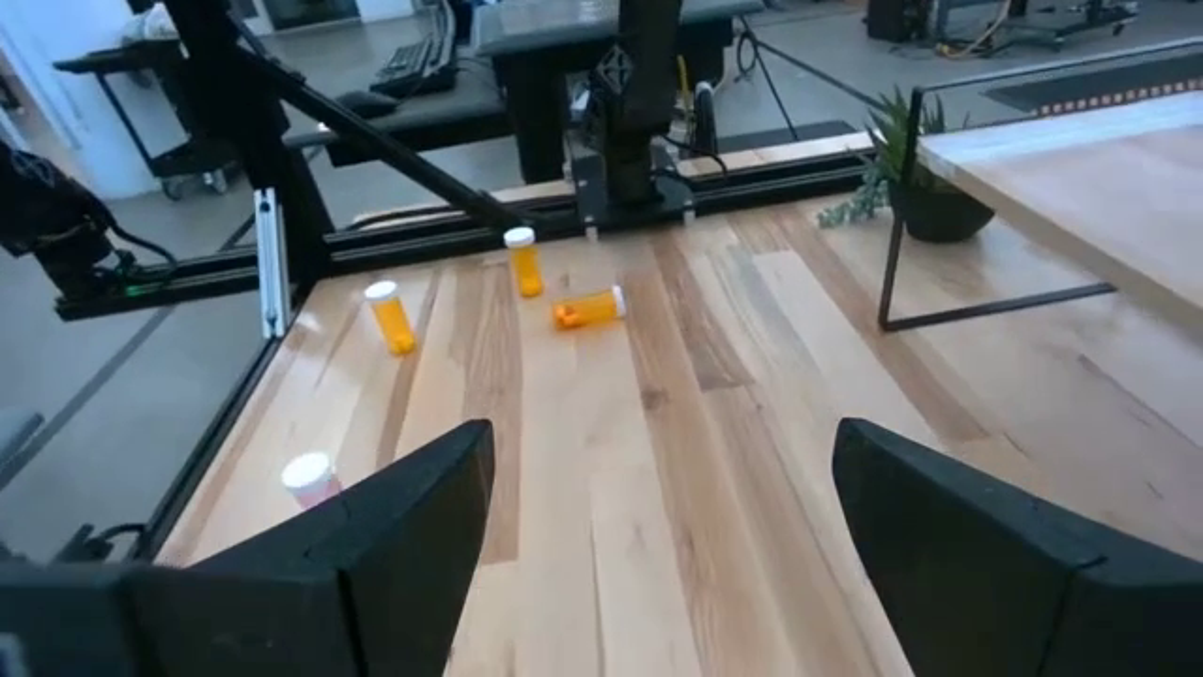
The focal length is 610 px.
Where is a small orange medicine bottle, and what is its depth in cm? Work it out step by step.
Position in the image: (591, 309)
Edge pixels: (553, 320), (625, 300)
Span in pixels = sqrt((625 - 553)^2 + (320 - 300)^2) = 75 px
Physical span: about 6.5 cm
Distance from the camera = focal length * physical span / span in pixels = 610 * 6.5 / 75 = 52.9 cm
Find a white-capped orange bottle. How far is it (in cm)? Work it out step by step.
Position in the image: (382, 294)
Edge pixels: (377, 282), (403, 355)
Span in pixels = sqrt((403 - 377)^2 + (355 - 282)^2) = 77 px
Physical span: about 6.7 cm
Distance from the camera = focal length * physical span / span in pixels = 610 * 6.7 / 77 = 53.1 cm
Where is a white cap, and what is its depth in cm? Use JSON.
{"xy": [519, 236], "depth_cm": 56.0}
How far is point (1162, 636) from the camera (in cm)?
4.9
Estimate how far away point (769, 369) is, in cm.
45.1
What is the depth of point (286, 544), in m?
0.061
